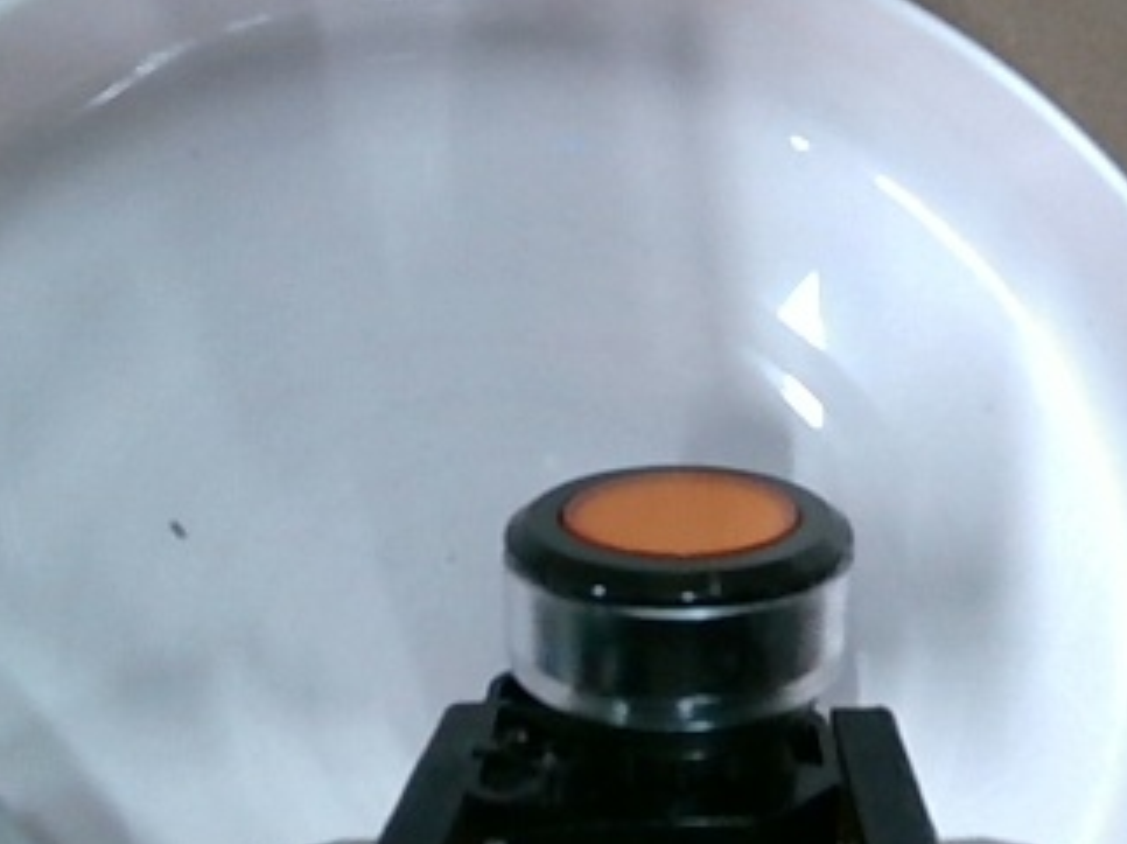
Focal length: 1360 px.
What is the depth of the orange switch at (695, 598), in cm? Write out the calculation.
Actual size ≈ 3.2 cm
Opposite edges: (509, 598), (845, 598)
Apparent size = 845 - 509 = 336 px
Distance = focal length * actual size / apparent size = 1360 * 3.2 / 336 = 13.0 cm
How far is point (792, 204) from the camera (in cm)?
15.2
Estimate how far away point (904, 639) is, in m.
0.16
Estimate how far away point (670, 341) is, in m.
0.15
